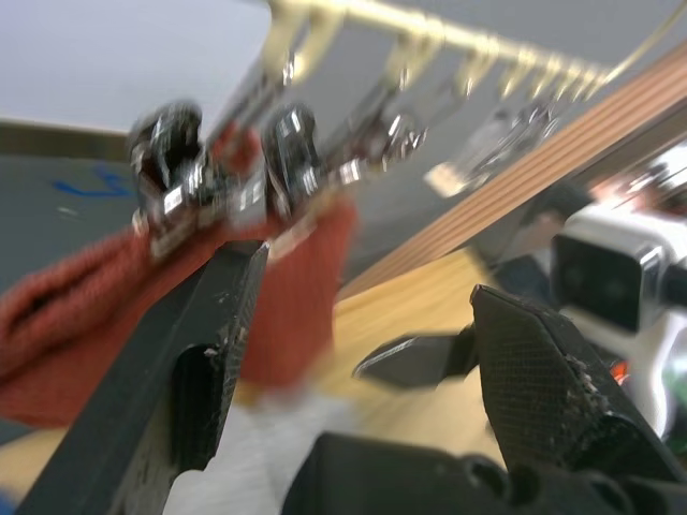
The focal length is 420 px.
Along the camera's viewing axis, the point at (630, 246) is 15.9 cm out.
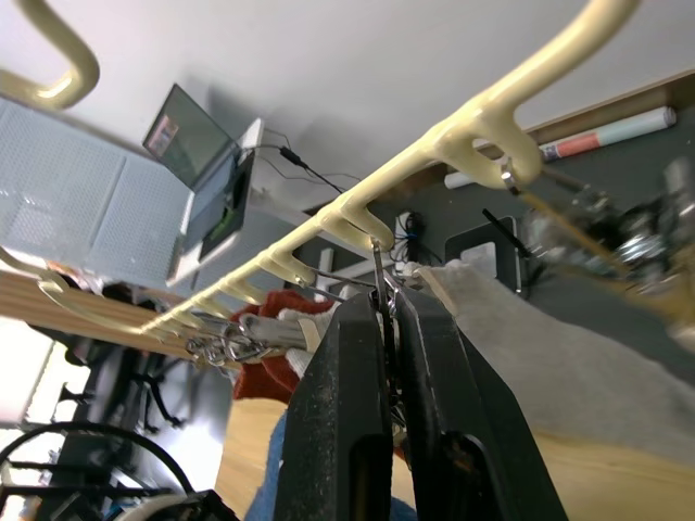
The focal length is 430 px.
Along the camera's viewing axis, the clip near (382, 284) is 10.3 cm out.
